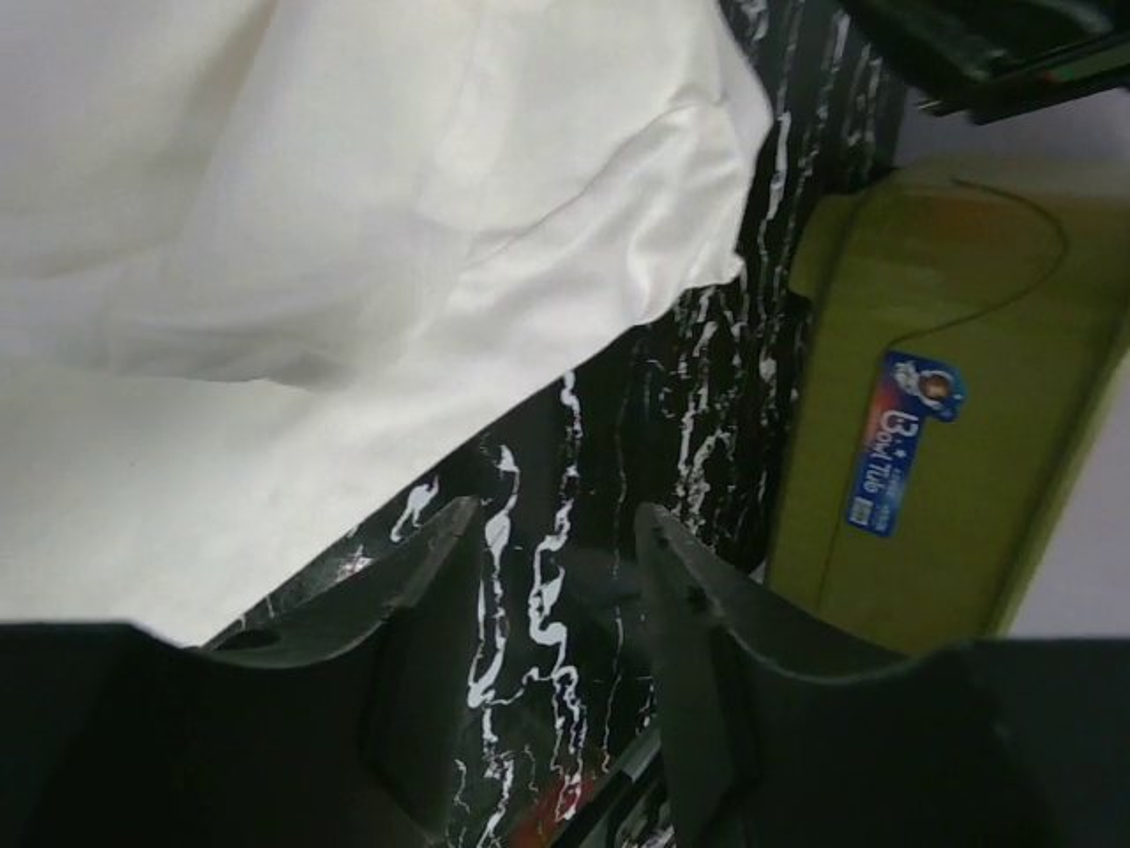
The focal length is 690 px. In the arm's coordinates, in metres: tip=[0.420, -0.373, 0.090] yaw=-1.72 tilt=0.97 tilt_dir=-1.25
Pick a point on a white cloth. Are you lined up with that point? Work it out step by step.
White cloth: pixel (401, 204)
Going straight down, the gripper lands at: (360, 429)
Error right in the image ≈ 0.019 m
Error up in the image ≈ 0.056 m
Image right, in the arm's axes = (cos(yaw), sin(yaw)) = (cos(-1.72), sin(-1.72)) = (-0.149, -0.989)
Image up, in the arm's axes = (-sin(yaw), cos(yaw)) = (0.989, -0.149)
Move = error right × image right + error up × image up = 0.019 × (-0.149, -0.989) + 0.056 × (0.989, -0.149) = (0.053, -0.027) m
New position = tip + move = (0.420, -0.373) + (0.053, -0.027) = (0.473, -0.400) m
Distance to move = √(0.053² + (-0.027)²) = 0.059 m
Lined up (within 0.02 m)? 0.059 ≥ 0.02, so no
